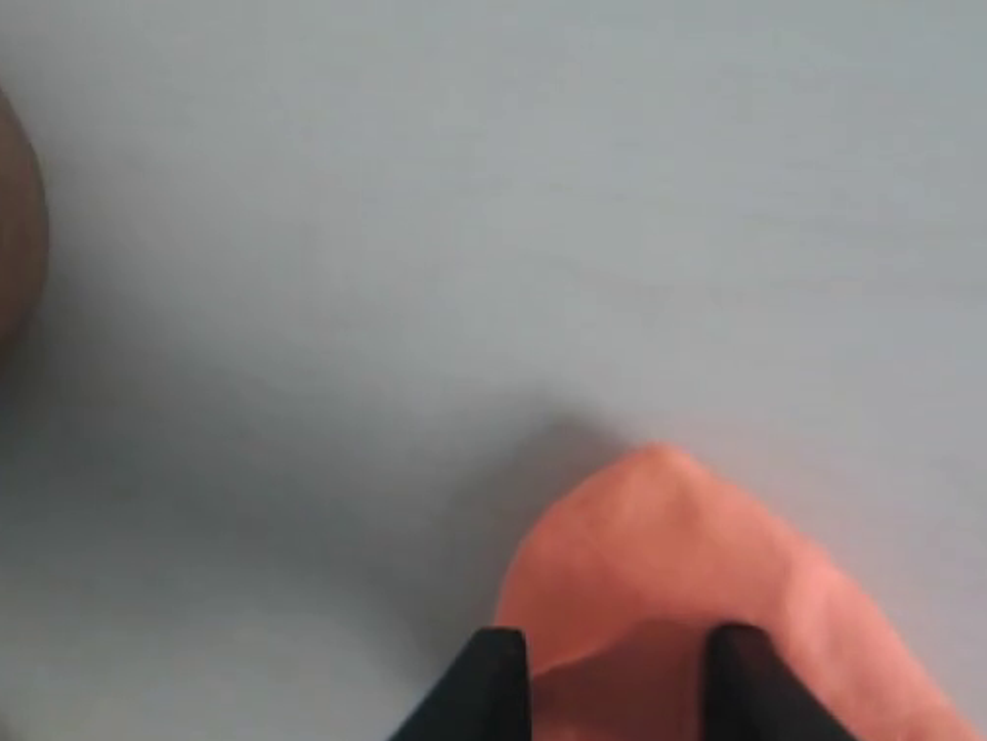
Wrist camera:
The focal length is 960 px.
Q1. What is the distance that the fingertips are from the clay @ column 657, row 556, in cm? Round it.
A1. ~2 cm

